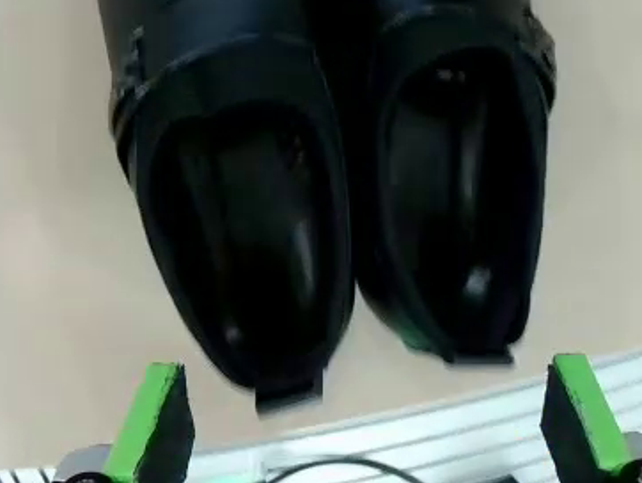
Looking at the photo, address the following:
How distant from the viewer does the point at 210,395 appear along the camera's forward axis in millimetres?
319

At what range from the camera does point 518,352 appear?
33.3cm

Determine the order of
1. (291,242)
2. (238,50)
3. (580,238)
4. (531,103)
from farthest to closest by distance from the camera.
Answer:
(580,238) > (291,242) > (531,103) > (238,50)

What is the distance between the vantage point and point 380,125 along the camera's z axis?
187 mm

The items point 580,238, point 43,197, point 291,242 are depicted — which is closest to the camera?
point 291,242

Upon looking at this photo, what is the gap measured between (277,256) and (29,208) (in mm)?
135

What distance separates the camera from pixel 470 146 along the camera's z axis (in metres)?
0.21

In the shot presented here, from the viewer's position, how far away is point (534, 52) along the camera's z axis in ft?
0.63

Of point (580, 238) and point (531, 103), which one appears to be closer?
point (531, 103)

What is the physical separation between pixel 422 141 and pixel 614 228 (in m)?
0.17

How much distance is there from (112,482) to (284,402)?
10.8 centimetres

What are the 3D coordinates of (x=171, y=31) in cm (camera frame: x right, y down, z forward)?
(-4.5, -6.1, 17.8)

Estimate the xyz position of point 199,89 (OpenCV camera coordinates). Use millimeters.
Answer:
(-34, -41, 171)

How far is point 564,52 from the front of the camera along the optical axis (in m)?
0.28

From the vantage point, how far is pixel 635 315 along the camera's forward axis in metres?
0.34

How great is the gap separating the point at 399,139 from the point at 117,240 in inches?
5.93

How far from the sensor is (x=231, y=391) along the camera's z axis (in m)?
0.32

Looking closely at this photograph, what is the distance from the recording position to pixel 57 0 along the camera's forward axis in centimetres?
24.5

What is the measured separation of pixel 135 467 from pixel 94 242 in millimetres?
194

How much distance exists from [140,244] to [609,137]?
0.762 ft

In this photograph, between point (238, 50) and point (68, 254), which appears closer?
point (238, 50)

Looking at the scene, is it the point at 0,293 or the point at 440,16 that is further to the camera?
the point at 0,293

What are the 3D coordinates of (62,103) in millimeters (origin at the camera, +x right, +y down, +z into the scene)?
(-113, -58, 261)
